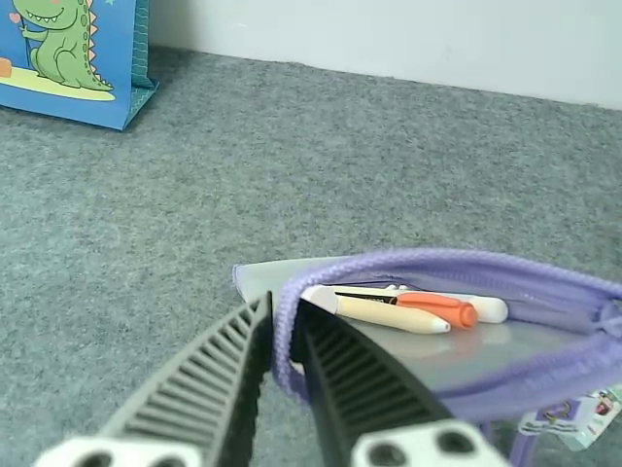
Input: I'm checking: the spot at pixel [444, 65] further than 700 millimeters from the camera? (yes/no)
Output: No
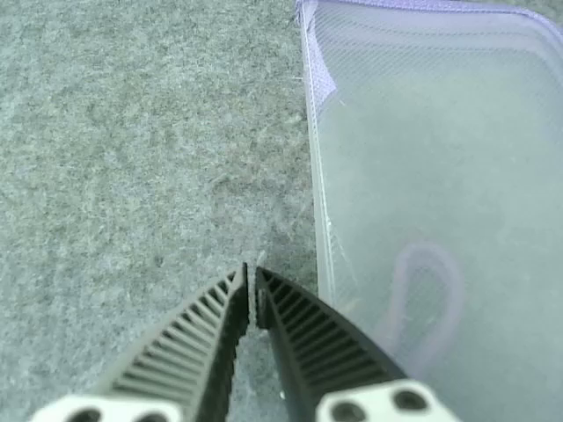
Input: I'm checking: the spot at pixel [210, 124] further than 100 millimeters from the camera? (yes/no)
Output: Yes
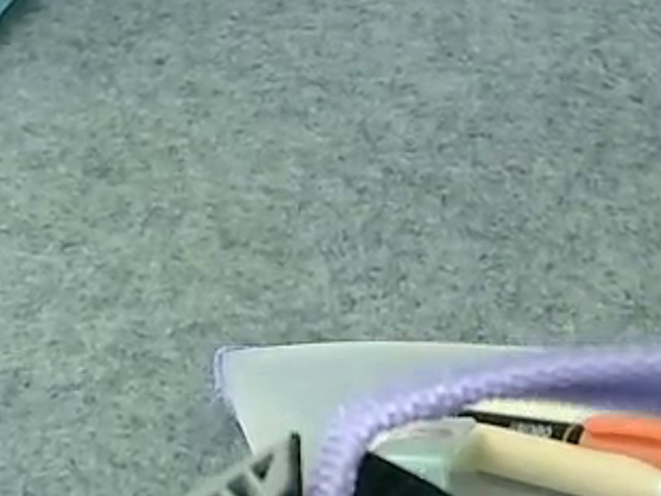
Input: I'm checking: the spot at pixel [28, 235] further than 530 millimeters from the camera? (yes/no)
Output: No
